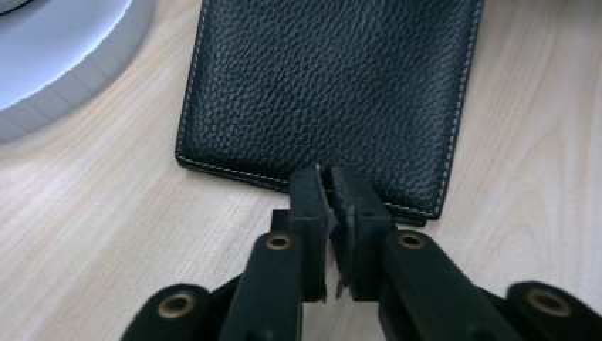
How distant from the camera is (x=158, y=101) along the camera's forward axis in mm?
138

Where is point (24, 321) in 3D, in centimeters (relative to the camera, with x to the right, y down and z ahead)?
(-9.2, 5.0, 10.2)

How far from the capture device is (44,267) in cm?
10.9

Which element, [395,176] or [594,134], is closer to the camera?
[395,176]

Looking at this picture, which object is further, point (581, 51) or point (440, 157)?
point (581, 51)

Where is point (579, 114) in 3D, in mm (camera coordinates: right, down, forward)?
(118, -24, 129)

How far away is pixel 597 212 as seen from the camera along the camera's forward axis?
0.112 meters

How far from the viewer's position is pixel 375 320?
0.324 ft

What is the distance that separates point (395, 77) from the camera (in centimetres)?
11.4

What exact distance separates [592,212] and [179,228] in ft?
0.497

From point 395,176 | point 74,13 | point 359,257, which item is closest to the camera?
point 359,257

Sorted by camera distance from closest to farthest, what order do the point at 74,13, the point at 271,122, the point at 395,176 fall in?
the point at 395,176, the point at 271,122, the point at 74,13

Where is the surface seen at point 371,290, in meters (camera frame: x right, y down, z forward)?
(0.017, 0.029, 0.075)

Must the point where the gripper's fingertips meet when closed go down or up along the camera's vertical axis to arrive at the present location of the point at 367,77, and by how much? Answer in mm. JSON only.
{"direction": "up", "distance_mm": 42}

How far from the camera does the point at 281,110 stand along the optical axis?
0.383 feet

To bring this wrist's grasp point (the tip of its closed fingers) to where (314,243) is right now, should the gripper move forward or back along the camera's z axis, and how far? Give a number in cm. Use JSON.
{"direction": "back", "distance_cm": 4.0}

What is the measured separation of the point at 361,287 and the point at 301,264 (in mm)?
22

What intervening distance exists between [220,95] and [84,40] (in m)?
0.074

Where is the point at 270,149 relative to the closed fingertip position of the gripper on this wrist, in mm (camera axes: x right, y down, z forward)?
(-21, -15, 1)

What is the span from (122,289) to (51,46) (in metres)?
0.112

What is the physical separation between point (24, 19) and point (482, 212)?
0.215 m

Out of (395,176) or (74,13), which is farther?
(74,13)

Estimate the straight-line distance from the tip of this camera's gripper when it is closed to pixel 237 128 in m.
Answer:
0.041

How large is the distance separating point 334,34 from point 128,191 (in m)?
0.100

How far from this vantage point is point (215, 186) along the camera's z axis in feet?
0.394

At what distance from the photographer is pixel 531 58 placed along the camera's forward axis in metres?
0.143

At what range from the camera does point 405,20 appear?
0.374 ft
